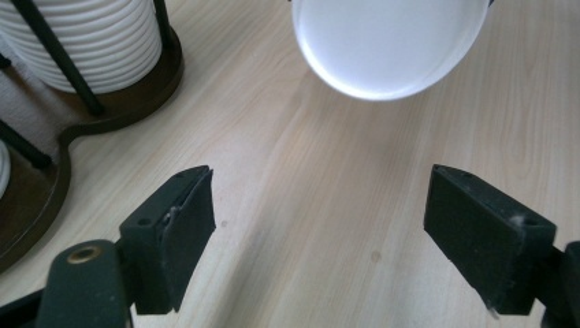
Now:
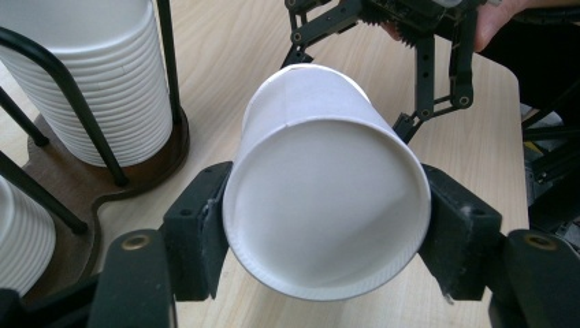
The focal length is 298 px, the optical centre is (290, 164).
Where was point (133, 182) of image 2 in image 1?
[111, 111]
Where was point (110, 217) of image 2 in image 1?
[83, 154]
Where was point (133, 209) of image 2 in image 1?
[112, 145]
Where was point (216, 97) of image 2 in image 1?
[218, 24]
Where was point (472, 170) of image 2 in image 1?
[534, 111]
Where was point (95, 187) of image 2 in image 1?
[63, 116]
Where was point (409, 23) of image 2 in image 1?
out of view
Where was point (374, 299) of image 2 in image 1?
[414, 260]
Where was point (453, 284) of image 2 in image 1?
on the gripper
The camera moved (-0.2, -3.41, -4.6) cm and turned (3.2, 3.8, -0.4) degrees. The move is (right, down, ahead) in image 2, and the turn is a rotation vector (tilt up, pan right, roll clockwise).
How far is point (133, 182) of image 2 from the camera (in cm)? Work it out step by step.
Match in image 1: (111, 111)
Lens distortion: small
Without the rotation = (111, 111) rotated by (-3.2, -3.8, 0.4) degrees = (85, 125)
Disparity in y = 125 − 182 = -57 px
Pixels from centre = 125 − 164 = -39 px
Depth = (focal length × move down − pixels from centre × move ahead) / disparity = (298 × (-3.41) − (-39) × (-4.6)) / (-57) = (-1016.18 − 179.4) / (-57) = -1195.58 / (-57) = 21.0 cm
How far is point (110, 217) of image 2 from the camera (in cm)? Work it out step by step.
Match in image 1: (83, 154)
Lens distortion: small
Without the rotation = (83, 154) rotated by (-3.2, -3.8, 0.4) degrees = (52, 169)
Disparity in x = 52 − 110 = -58 px
Pixels from centre = 52 − 290 = -238 px
Depth = (focal length × move right − pixels from centre × move ahead) / disparity = (298 × (-0.2) − (-238) × (-4.6)) / (-58) = (-59.6 − 1094.8) / (-58) = -1154.4 / (-58) = 19.9 cm
